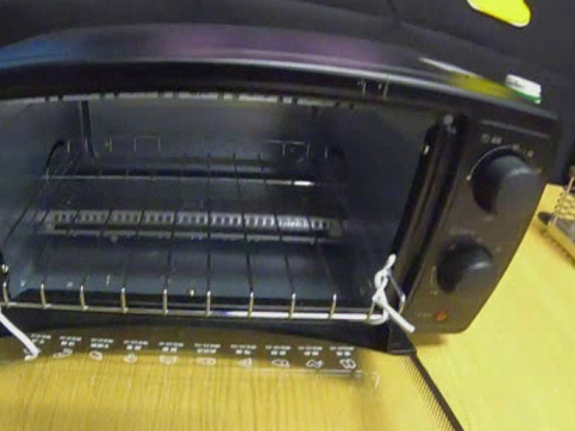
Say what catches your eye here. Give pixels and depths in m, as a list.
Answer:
- toaster oven door [181,409]: 0.222 m

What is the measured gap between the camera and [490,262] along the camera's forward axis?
24.9 centimetres

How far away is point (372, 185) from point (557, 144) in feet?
0.423

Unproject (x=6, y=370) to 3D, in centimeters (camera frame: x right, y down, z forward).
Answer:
(-16.8, 10.3, 22.3)

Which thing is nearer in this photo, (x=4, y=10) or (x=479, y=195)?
(x=479, y=195)

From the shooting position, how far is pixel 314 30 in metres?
0.635

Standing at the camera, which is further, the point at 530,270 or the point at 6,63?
the point at 530,270

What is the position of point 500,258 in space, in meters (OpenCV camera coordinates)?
(0.132, 0.024, 0.261)

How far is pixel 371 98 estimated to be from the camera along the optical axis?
198 millimetres

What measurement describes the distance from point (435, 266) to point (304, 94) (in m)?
0.138

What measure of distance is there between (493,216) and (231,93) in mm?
160

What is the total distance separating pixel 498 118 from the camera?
212mm

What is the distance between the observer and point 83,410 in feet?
0.681

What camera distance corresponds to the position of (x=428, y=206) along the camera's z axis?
240 millimetres

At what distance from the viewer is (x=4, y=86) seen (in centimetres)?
16.4

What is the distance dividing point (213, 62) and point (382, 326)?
7.27 inches

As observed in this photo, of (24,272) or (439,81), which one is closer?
(439,81)

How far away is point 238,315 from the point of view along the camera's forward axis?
24.8 centimetres
